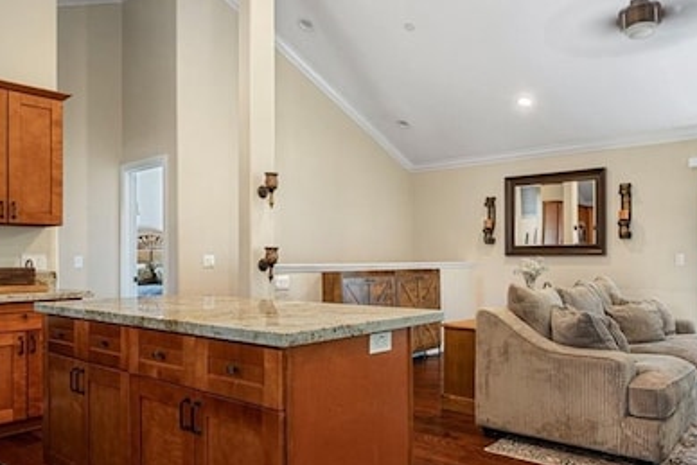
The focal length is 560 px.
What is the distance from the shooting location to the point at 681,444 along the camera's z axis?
3.14 metres

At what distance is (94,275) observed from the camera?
570 centimetres

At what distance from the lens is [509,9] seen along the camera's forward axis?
4.71 m

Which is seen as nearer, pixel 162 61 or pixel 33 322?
pixel 33 322

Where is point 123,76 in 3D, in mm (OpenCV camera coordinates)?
(-2281, -1591, 6011)

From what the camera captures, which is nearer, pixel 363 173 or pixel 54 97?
pixel 54 97

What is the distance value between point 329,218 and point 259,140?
2.50 metres

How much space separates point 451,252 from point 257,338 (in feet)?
19.9

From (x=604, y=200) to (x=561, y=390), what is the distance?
3640 millimetres

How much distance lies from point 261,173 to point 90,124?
8.00ft

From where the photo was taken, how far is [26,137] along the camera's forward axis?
4232 millimetres

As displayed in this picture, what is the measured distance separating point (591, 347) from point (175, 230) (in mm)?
3732

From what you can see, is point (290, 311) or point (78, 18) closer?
point (290, 311)

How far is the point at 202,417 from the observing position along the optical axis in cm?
193

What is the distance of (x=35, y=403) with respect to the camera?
3813 millimetres

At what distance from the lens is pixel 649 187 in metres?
5.77

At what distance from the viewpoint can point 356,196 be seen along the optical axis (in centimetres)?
719

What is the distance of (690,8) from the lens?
416 centimetres

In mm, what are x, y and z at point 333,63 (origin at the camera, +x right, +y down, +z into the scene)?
(-149, -1887, 6358)

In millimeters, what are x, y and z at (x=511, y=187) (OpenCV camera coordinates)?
(2061, -562, 6861)

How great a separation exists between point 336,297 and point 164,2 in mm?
3239

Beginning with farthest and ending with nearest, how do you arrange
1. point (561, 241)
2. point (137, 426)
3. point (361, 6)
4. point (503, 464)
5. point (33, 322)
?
point (561, 241) → point (361, 6) → point (33, 322) → point (503, 464) → point (137, 426)

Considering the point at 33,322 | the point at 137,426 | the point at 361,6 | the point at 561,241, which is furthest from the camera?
the point at 561,241
